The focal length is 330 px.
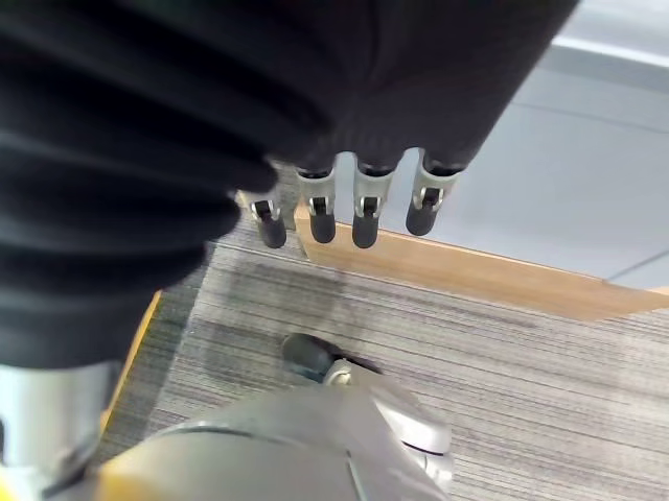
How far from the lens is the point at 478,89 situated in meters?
0.069

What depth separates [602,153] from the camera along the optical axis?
0.649 feet

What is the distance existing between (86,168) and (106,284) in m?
0.024

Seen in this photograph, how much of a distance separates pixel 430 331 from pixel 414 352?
4.3 cm

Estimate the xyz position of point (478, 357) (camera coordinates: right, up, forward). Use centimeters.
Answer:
(25.3, -14.5, 52.2)

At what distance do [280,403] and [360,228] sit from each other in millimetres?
108

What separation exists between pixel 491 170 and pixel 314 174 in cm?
18.9

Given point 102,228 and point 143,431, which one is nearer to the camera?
point 102,228

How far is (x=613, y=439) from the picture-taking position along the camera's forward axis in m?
0.487

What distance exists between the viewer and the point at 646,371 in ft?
1.638

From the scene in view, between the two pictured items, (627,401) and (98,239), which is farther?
(627,401)

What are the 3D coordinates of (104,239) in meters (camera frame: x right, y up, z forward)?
(-0.042, 0.005, 0.065)

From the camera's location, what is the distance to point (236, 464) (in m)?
0.110

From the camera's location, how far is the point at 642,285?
35.4 centimetres

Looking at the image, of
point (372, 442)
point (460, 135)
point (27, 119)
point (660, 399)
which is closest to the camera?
point (27, 119)

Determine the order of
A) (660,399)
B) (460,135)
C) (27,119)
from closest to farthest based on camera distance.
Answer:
(27,119) → (460,135) → (660,399)

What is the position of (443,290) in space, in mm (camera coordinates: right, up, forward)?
(208, -41, 547)

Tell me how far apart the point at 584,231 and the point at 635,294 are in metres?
0.176

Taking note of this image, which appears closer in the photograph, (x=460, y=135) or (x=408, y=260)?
(x=460, y=135)

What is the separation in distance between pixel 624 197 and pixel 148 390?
649 mm

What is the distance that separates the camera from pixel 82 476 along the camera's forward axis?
95mm

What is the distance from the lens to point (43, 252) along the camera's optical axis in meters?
0.063

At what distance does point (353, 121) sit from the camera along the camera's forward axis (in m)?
0.078
